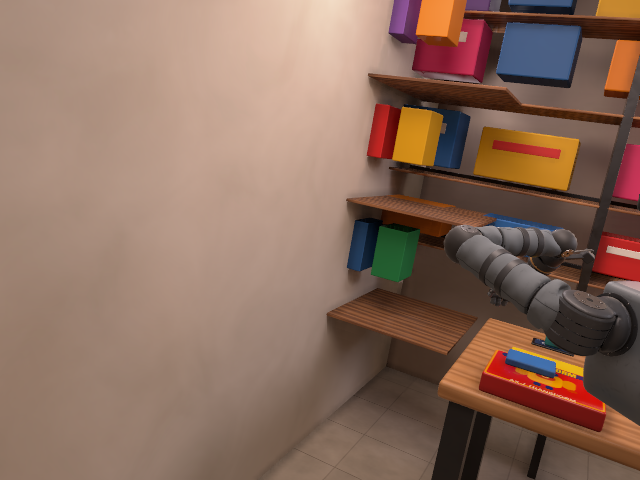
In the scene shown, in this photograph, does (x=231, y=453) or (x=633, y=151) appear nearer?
(x=231, y=453)

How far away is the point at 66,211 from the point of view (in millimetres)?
1017

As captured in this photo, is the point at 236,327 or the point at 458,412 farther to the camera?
the point at 236,327

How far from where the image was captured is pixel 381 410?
2741mm

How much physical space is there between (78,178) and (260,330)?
919 millimetres

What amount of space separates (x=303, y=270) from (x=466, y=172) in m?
1.405

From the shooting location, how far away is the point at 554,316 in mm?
880

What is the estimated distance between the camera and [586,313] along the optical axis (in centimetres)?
84.2

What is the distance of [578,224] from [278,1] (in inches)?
78.94

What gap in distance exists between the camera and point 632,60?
6.924ft

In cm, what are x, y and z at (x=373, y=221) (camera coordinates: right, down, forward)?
(23.8, -8.2, 234.6)

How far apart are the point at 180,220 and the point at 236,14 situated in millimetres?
532

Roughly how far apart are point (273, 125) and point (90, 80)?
2.129 feet

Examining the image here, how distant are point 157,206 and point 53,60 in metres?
0.396

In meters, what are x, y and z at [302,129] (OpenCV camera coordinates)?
(-0.057, -0.362, 1.728)

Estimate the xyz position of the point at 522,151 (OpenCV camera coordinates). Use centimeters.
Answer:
(87.9, -38.4, 229.1)

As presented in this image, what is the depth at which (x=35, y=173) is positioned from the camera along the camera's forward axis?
0.943 m

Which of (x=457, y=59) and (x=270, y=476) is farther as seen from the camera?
(x=457, y=59)

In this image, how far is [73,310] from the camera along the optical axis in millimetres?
1086

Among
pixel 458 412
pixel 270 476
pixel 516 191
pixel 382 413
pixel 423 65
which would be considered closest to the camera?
pixel 458 412

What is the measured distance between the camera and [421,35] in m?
2.092

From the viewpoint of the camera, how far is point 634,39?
226.7cm

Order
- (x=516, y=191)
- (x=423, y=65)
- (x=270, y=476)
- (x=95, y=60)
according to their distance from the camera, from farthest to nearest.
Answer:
(x=423, y=65) → (x=516, y=191) → (x=270, y=476) → (x=95, y=60)
